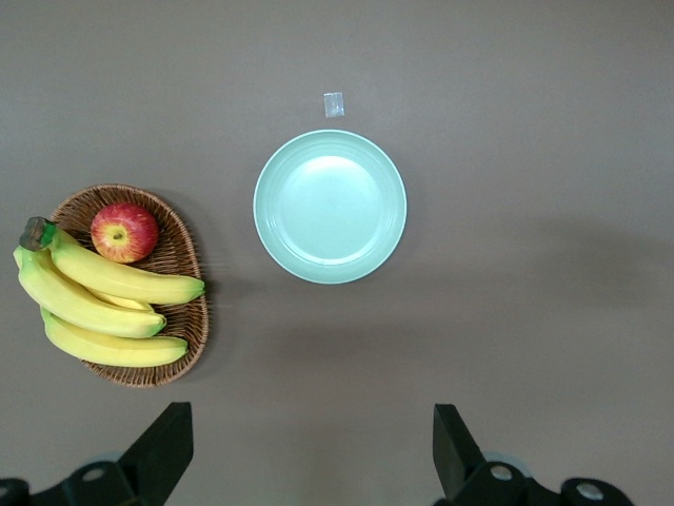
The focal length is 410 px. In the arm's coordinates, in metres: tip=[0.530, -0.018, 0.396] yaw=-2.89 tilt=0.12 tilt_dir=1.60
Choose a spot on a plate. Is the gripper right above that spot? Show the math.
Plate: pixel (330, 205)
Spot straight below the gripper: (339, 245)
Offset right in the picture ≈ -0.012 m
Offset up in the picture ≈ 0.054 m
Picture right, in the arm's axes = (cos(yaw), sin(yaw)) = (cos(-2.89), sin(-2.89)) = (-0.969, -0.249)
Picture up, in the arm's axes = (-sin(yaw), cos(yaw)) = (0.249, -0.969)
Move = offset right * picture right + offset up * picture up = -0.012 * (-0.969, -0.249) + 0.054 * (0.249, -0.969) = (0.025, -0.049) m
Target = tip + move = (0.530, -0.018) + (0.025, -0.049) = (0.555, -0.067) m
Distance to move = sqrt(0.025^2 + (-0.049)^2) = 0.055 m
Lined up (within 0.02 m)? 0.055 >= 0.02, so no
